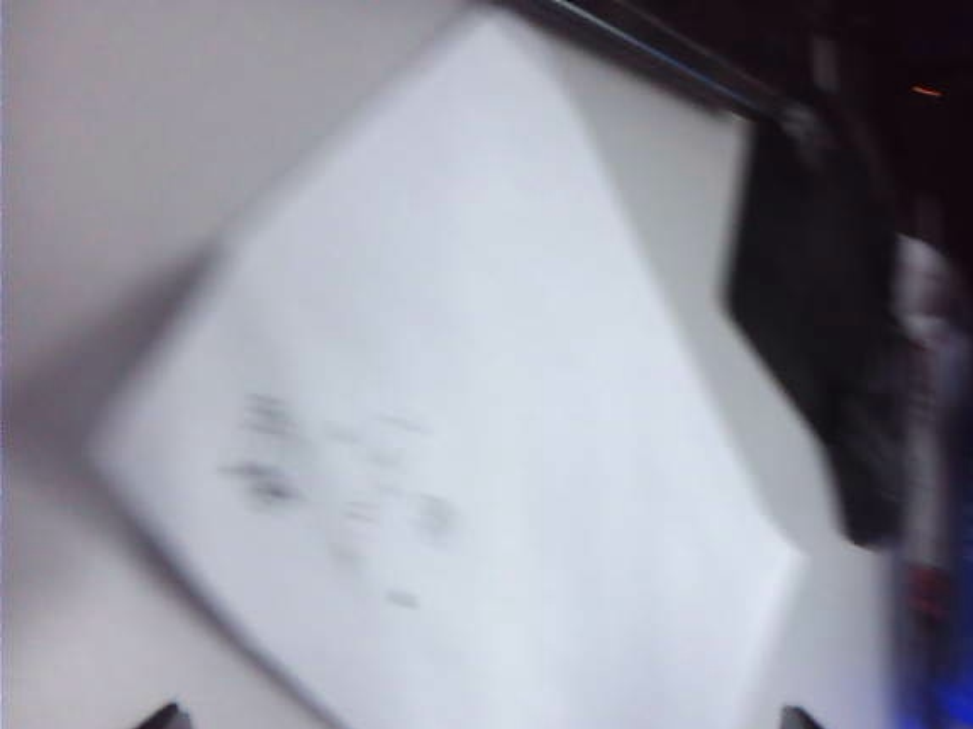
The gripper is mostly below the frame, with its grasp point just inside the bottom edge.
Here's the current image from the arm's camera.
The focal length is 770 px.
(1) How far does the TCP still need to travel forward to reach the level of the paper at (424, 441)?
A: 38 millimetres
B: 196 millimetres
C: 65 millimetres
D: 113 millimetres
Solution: D: 113 millimetres
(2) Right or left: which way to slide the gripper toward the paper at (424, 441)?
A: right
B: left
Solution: B: left
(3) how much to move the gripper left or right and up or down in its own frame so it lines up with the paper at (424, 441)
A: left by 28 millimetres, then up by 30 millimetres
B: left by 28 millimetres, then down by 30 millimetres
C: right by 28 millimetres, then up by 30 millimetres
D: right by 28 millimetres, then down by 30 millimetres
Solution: B: left by 28 millimetres, then down by 30 millimetres
